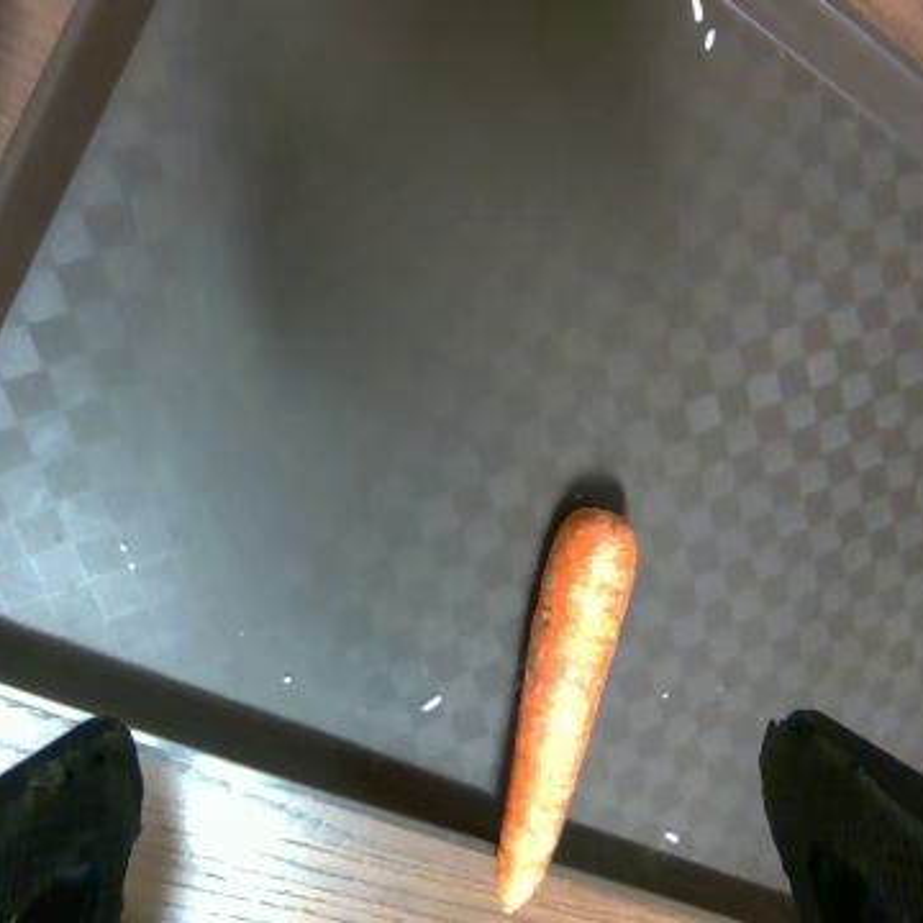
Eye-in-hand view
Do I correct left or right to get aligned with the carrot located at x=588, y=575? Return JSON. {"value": "right"}
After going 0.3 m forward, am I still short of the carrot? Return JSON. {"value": false}
